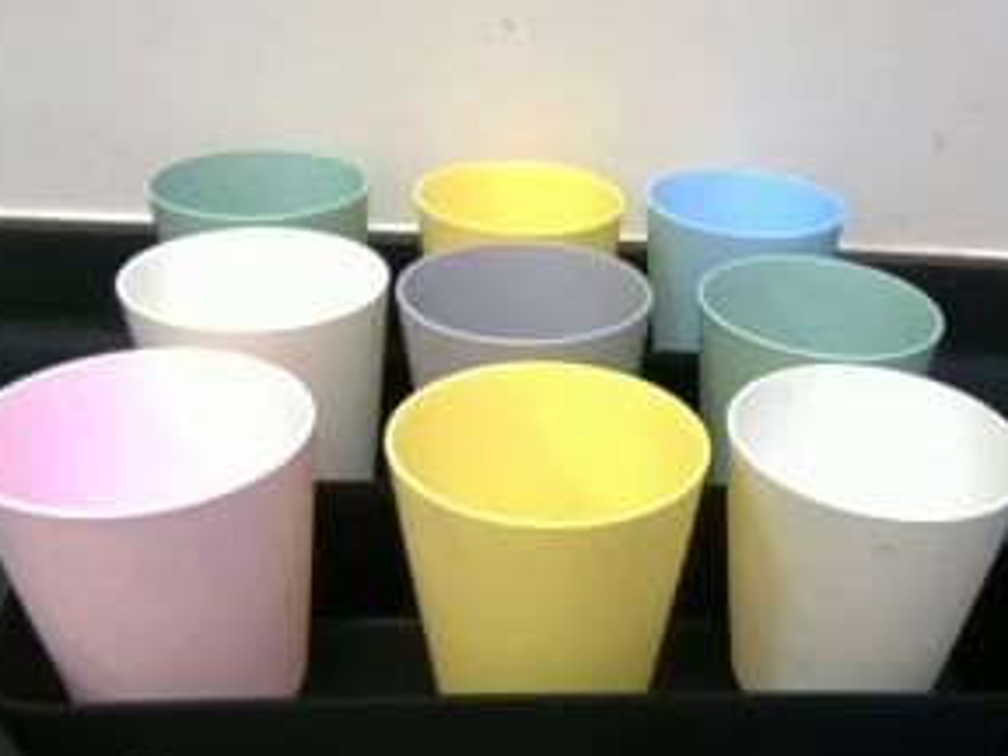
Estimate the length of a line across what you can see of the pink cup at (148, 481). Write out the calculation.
Physical size ~ 8.8 cm
Edge pixels: (146, 348), (153, 697)
Size in the image = sqrt((153 - 146)**2 + (697 - 348)**2) = 349 px
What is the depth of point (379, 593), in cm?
34.1
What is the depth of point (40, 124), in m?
0.435
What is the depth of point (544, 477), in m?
0.306
